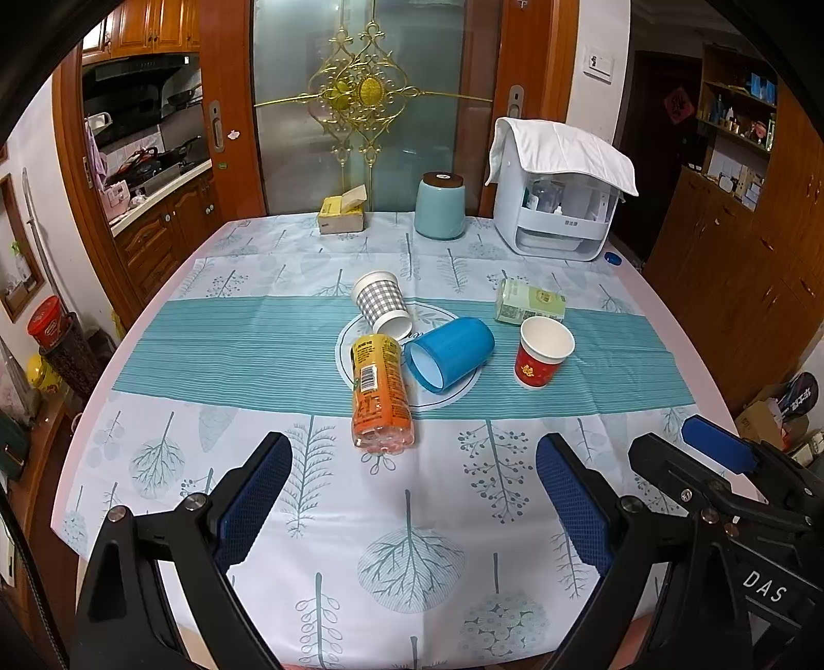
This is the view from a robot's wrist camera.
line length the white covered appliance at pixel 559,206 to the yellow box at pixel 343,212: 18.3 inches.
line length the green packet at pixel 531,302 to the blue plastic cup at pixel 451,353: 6.6 inches.
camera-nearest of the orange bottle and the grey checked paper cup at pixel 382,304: The orange bottle.
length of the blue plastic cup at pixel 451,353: 4.6 inches.
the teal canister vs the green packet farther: The teal canister.
